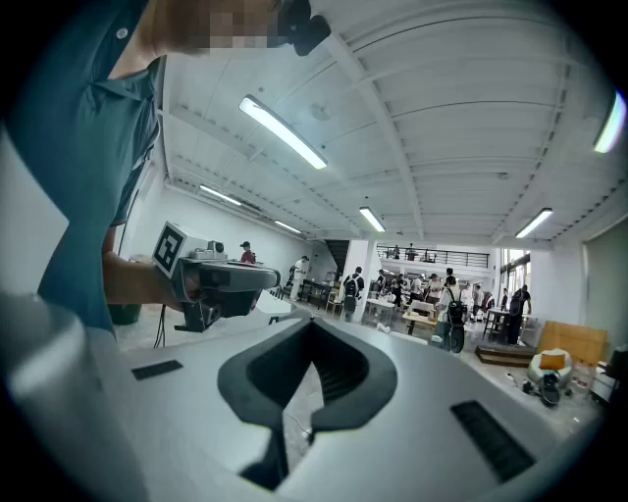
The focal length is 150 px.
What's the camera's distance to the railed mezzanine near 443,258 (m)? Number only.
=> 5.218
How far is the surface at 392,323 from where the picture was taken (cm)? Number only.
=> 367.3
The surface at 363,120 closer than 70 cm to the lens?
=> no
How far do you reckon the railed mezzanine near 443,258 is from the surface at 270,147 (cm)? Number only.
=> 730.1
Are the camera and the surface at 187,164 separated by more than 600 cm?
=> no
